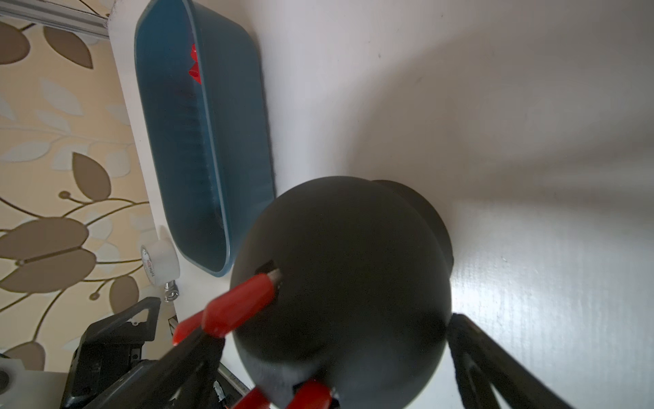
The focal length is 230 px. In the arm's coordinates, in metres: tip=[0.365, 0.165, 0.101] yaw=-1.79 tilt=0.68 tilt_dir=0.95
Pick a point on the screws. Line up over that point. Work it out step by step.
Screws: pixel (275, 273)
Going straight down, the gripper lands at: (333, 331)
Gap right in the picture: about -0.019 m
Gap up in the picture: about 0.024 m
Picture right, in the arm's axes = (cos(yaw), sin(yaw)) = (cos(-1.79), sin(-1.79)) = (-0.217, -0.976)
Picture up, in the arm's axes = (-sin(yaw), cos(yaw)) = (0.976, -0.217)
Move = gap right * picture right + gap up * picture up = -0.019 * (-0.217, -0.976) + 0.024 * (0.976, -0.217) = (0.028, 0.013) m
New position = tip + move = (0.365, 0.165) + (0.028, 0.013) = (0.393, 0.178) m
Distance to move = sqrt(0.028^2 + 0.013^2) = 0.031 m
Lined up to begin with (within 0.02 m)? 0.031 >= 0.02, so no
